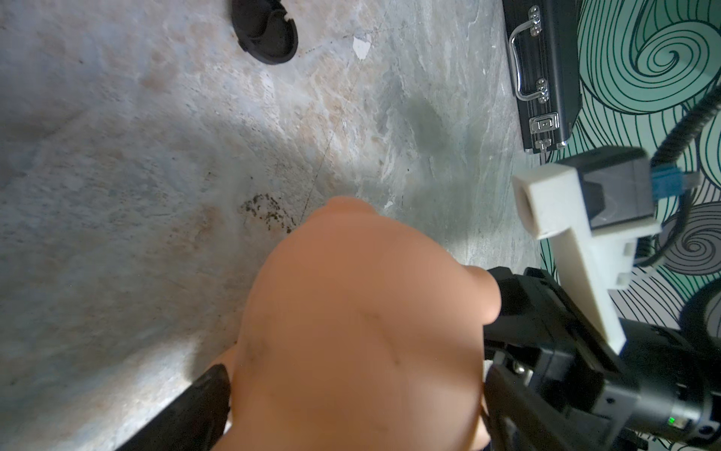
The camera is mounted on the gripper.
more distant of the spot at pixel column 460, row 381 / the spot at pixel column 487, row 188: the spot at pixel column 487, row 188
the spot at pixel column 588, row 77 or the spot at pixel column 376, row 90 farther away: the spot at pixel column 588, row 77
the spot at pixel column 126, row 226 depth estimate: 4.1in
